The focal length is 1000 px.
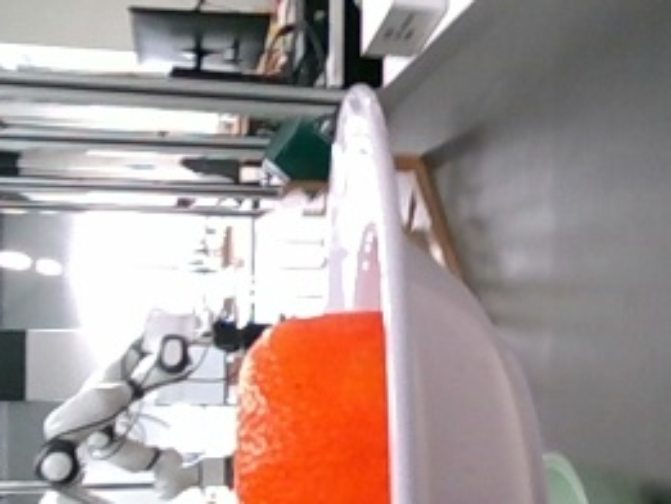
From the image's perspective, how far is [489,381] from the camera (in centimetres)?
17.4

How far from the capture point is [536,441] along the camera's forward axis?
175mm

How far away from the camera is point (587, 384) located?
62.7cm

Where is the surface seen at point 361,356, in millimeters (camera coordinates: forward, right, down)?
(193, 5, 20)

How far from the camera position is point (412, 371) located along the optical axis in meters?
0.153

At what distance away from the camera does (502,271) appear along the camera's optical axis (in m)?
0.824

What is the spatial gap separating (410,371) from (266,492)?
1.99 inches

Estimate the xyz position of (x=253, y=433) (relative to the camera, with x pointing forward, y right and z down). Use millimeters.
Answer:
(192, -15, 35)

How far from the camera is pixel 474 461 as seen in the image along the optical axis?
0.166 m

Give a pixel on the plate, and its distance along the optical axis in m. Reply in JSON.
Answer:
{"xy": [474, 405], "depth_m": 0.170}

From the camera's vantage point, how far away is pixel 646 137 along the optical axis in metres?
0.553

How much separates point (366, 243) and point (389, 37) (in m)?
0.975

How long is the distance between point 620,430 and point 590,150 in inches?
7.29

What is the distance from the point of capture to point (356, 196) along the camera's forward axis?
254 mm

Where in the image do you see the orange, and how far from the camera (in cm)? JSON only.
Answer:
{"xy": [312, 456], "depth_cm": 18.6}

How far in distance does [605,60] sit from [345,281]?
405mm
